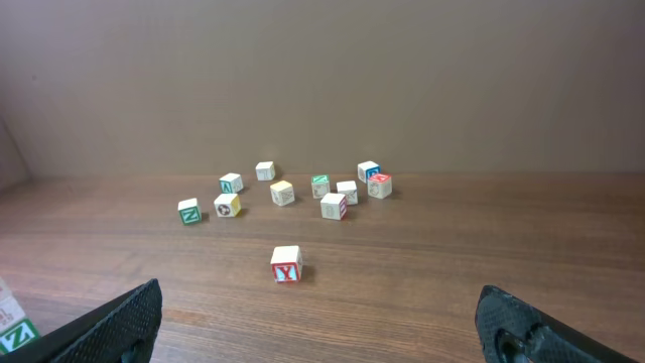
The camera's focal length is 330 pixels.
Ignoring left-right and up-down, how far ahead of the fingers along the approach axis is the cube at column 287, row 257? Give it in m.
0.238
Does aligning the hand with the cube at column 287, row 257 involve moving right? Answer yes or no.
No.
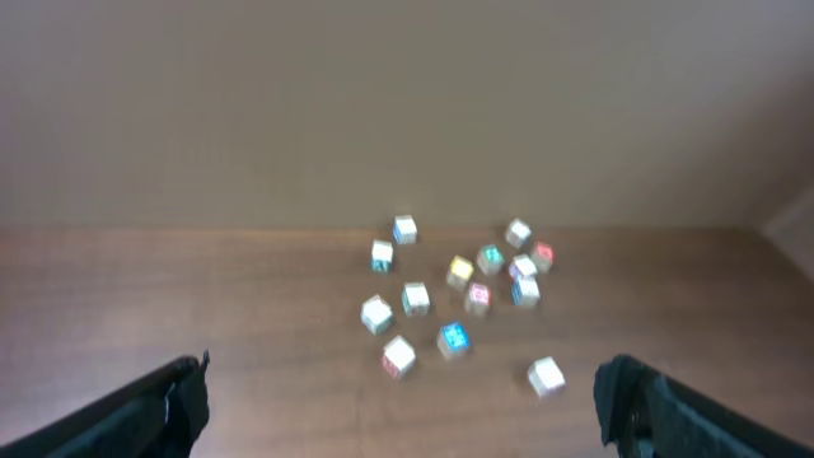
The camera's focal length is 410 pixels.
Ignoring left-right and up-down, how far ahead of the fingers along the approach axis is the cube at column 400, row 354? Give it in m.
0.330
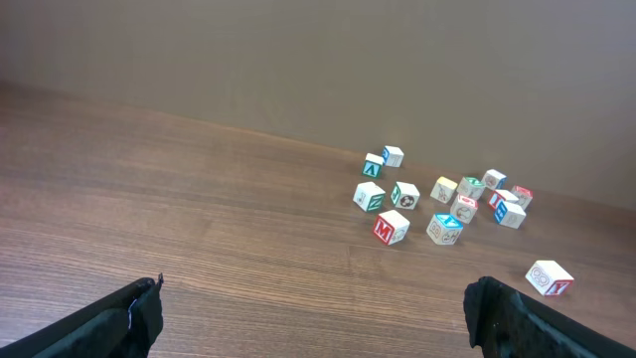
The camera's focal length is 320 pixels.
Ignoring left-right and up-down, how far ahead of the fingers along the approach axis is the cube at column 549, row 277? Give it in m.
0.223
